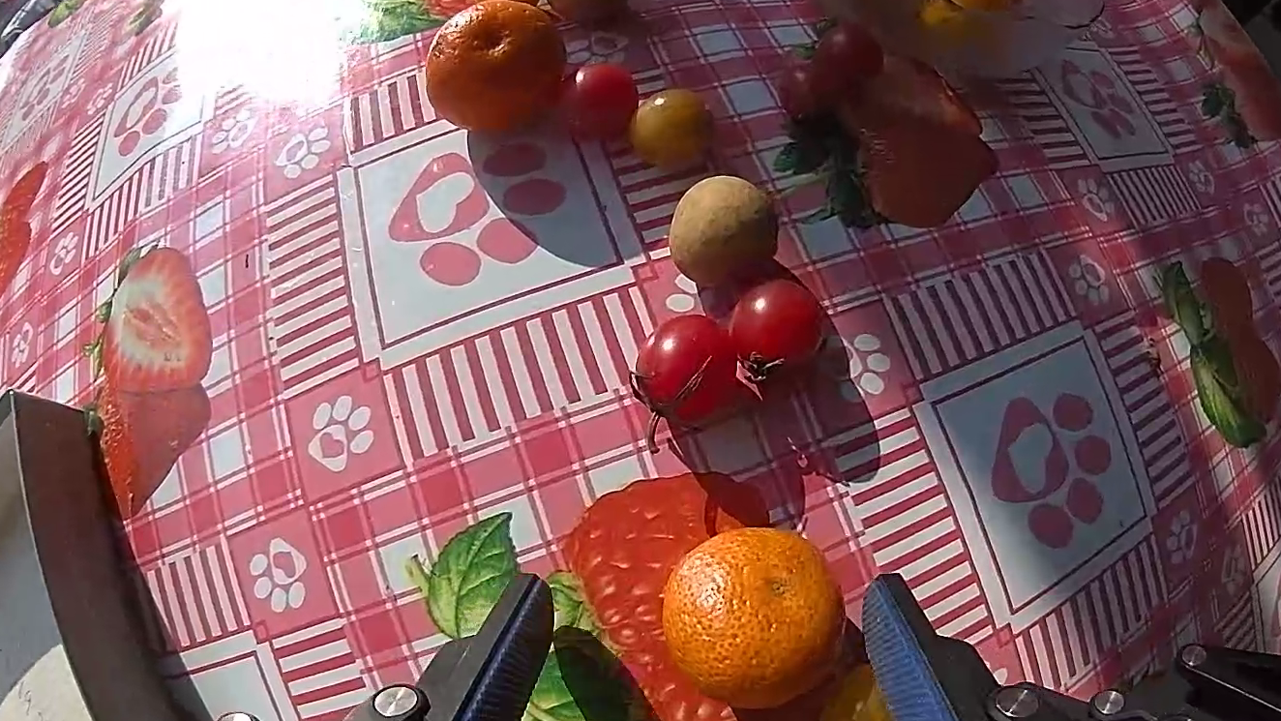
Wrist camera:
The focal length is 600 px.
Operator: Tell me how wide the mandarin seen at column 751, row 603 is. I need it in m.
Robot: 0.034 meters
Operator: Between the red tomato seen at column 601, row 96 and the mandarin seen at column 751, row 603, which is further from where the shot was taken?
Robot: The red tomato
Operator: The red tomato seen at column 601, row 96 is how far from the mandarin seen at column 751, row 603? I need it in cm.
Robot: 12.5 centimeters
